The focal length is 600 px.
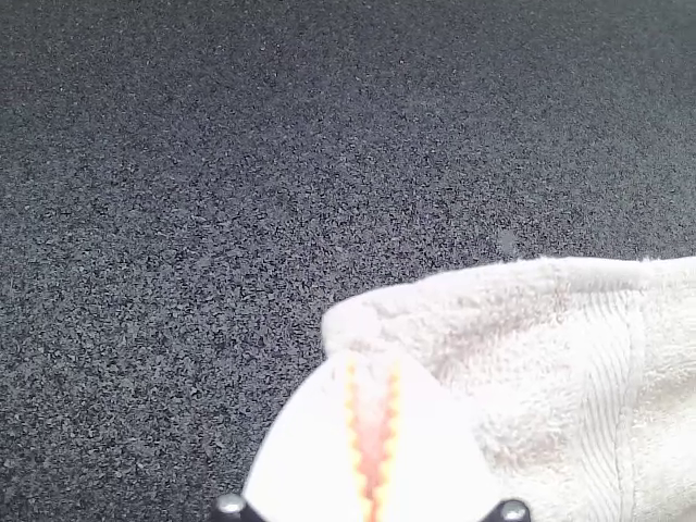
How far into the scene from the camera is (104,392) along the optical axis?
0.199 metres

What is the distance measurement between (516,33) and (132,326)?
331mm

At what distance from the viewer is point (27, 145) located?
9.47 inches

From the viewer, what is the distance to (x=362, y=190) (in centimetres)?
28.0

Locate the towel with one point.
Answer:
(587, 369)

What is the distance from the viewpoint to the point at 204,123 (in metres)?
0.275

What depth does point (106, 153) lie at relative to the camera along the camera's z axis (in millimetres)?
251

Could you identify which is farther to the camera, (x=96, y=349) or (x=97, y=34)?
(x=97, y=34)

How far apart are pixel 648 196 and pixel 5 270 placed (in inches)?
14.21

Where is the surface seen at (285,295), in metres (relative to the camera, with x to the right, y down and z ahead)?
(-0.038, 0.010, 0.241)

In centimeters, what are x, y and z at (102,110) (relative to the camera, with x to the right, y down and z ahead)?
(-14.0, -8.1, 26.3)

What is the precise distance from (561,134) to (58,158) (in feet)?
0.943

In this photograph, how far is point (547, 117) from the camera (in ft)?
1.152

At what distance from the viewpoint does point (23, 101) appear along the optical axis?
25.2 cm

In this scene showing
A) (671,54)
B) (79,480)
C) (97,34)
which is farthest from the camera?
(671,54)

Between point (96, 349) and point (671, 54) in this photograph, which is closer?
point (96, 349)

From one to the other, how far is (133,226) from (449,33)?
0.809ft

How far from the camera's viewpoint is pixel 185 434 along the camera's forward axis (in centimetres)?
20.1
